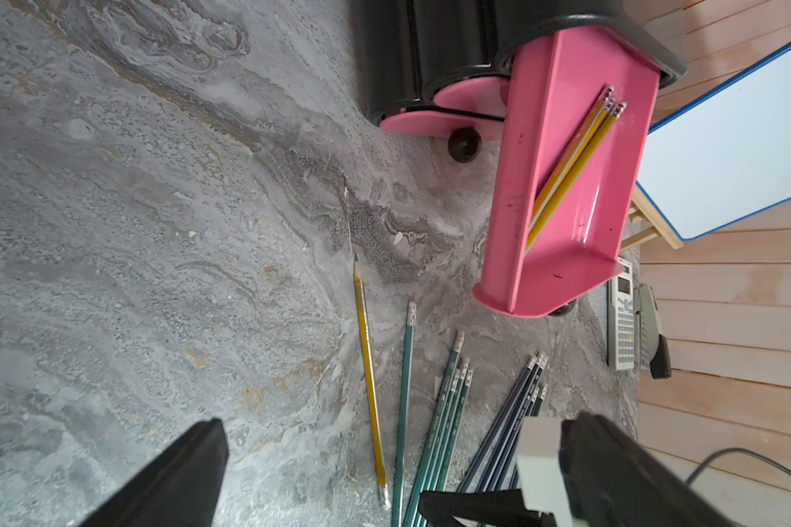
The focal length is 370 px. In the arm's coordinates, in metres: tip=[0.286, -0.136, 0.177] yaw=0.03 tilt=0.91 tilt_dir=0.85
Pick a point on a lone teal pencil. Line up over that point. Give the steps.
Lone teal pencil: pixel (405, 399)
Spot straight below the gripper: (212, 347)
Error right in the picture ≈ 0.148 m
Error up in the picture ≈ -0.054 m
Picture right, in the arm's axes = (cos(yaw), sin(yaw)) = (cos(0.03), sin(0.03)) = (1.000, 0.030)
Picture up, in the arm's axes = (-sin(yaw), cos(yaw)) = (-0.030, 1.000)
Move = error right × picture right + error up × picture up = 0.148 × (1.000, 0.030) + (-0.054) × (-0.030, 1.000) = (0.150, -0.050) m
Target = tip + move = (0.286, -0.136) + (0.150, -0.050) = (0.436, -0.186) m
Length of the move = √(0.150² + (-0.050)²) = 0.158 m
Lined up before moving (within 0.02 m)? 0.158 ≥ 0.02, so no
